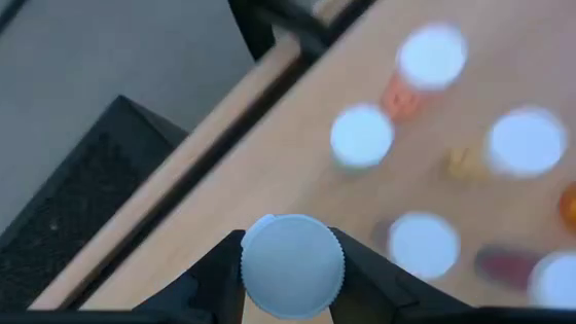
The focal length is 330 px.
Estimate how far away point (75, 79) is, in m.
1.16
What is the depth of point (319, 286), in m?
0.08
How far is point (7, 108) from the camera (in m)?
1.22
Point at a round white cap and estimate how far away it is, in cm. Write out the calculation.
Location: (293, 262)
Edge pixels: (293, 215), (293, 318)
Apparent size = 318 - 215 = 103 px
Physical size ~ 2.5 cm
Depth = focal length * physical size / apparent size = 330 * 2.5 / 103 = 8.0 cm
